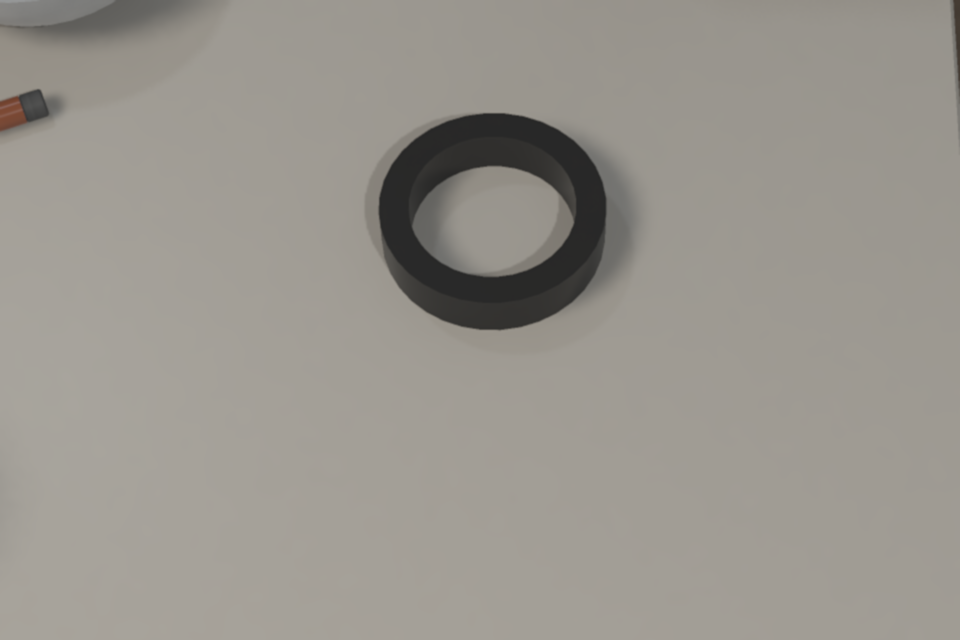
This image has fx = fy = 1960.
Can I get the width of the roll of tape in millimeters?
Best guess: 102 mm.
